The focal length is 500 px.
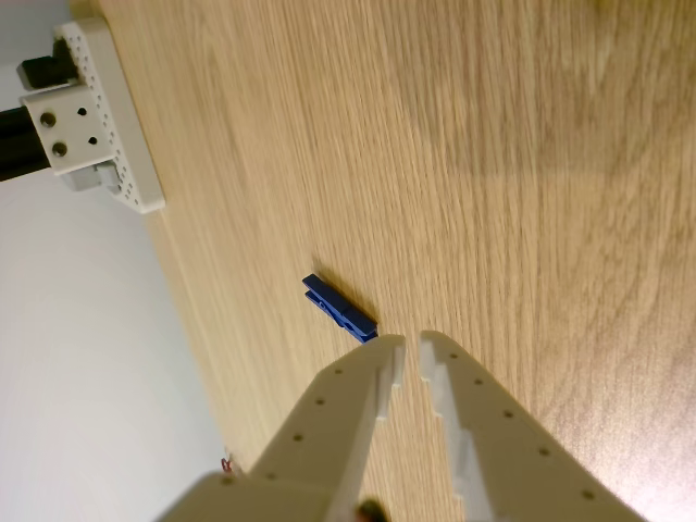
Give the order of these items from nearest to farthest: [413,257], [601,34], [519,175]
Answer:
1. [601,34]
2. [519,175]
3. [413,257]

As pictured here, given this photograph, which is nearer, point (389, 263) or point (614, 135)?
point (614, 135)

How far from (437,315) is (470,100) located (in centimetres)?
8.3

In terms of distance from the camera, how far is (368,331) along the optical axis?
21.4 centimetres

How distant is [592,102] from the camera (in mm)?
103

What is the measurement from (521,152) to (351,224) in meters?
0.087

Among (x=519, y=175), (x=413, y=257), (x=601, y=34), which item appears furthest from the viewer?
(x=413, y=257)

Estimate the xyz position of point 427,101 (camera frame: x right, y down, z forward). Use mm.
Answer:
(27, -44, 143)

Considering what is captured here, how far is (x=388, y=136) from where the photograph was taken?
16.2cm

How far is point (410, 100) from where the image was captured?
0.148m

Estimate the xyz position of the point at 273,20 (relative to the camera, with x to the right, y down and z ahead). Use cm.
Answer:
(-2.6, -9.1, 18.2)

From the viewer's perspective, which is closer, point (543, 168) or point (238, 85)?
point (543, 168)

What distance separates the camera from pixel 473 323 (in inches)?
6.60

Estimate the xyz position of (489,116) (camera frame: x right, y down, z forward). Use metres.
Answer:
(0.042, -0.036, 0.129)

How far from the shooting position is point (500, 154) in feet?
0.432

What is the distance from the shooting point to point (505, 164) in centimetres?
13.2

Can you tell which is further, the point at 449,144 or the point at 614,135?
the point at 449,144

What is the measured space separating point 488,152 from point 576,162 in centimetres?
2.8

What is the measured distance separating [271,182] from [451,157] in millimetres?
113

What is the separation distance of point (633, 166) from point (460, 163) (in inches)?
2.17

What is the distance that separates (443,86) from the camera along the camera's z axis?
0.447 ft

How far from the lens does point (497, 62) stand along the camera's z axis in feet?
0.391

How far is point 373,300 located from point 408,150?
75mm
